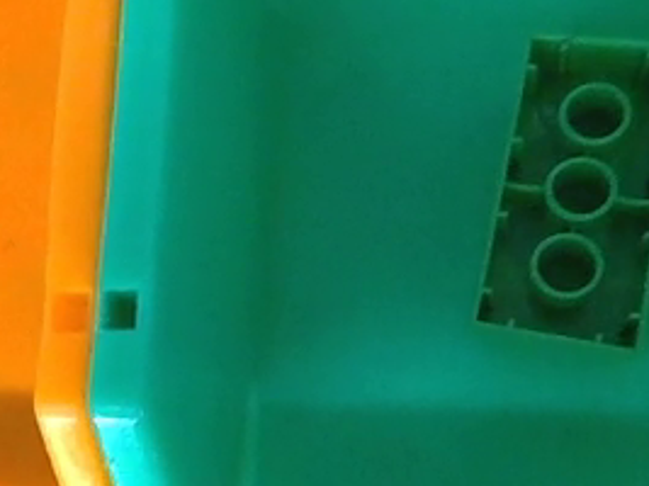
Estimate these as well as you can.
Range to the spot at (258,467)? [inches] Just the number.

8.5

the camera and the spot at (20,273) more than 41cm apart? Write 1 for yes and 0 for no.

0

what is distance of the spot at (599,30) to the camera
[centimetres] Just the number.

23.2

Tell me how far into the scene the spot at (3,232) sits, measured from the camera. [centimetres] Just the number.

24.7

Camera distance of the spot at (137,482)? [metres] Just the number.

0.157

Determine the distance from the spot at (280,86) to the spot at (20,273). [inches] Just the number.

3.3

